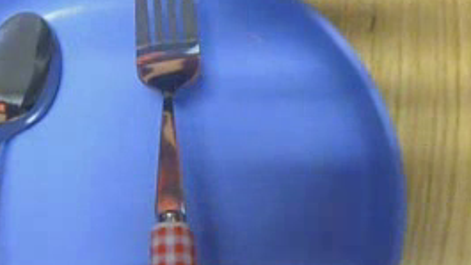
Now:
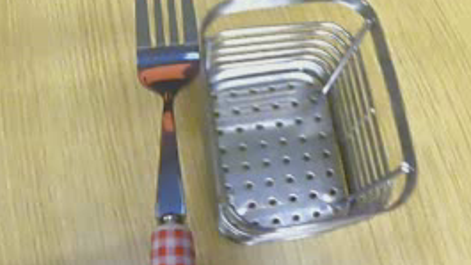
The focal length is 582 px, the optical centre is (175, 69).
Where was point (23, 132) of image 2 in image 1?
out of view
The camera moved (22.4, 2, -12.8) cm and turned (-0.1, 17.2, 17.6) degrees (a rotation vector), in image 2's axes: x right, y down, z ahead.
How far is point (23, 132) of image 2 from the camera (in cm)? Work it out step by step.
Match in image 1: out of view, so can't triangulate
Estimated depth ≈ 30.9 cm
